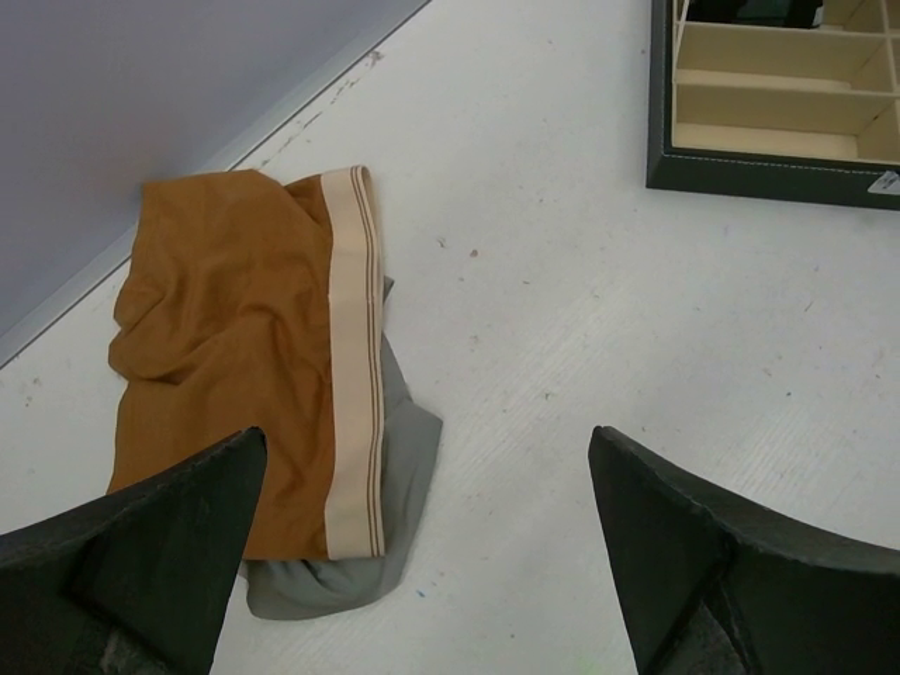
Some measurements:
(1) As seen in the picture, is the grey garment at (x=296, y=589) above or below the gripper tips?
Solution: Below.
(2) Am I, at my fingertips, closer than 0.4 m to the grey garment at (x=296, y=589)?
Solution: Yes.
